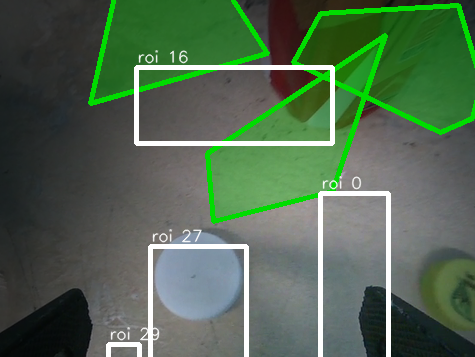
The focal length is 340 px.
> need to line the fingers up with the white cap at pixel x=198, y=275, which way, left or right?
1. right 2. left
2
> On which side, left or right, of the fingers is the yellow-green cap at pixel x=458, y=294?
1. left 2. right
2
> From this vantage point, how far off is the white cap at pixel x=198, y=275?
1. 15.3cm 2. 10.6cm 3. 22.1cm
1
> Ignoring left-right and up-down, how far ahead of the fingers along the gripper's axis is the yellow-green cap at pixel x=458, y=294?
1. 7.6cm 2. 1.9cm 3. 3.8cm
3
